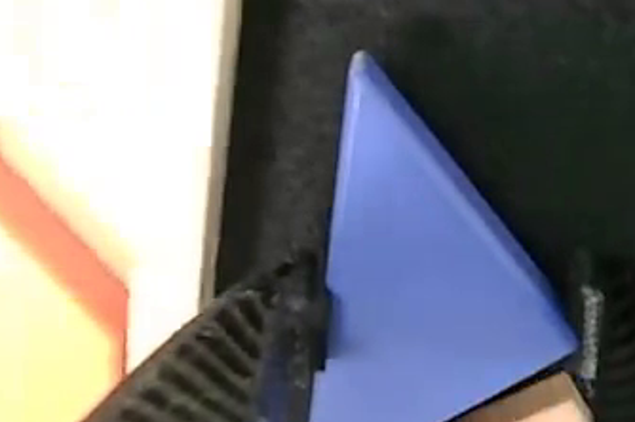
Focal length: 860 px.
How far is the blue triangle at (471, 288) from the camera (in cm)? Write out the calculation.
True size ~ 3.0 cm
Edges: (327, 272), (554, 298)
Apparent size = sqrt((554 - 327)**2 + (298 - 272)**2) = 228 px
Depth = focal length * true size / apparent size = 860 * 3.0 / 228 = 11.3 cm
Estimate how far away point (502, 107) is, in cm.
11.0
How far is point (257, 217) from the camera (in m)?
0.118
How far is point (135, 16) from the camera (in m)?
0.103
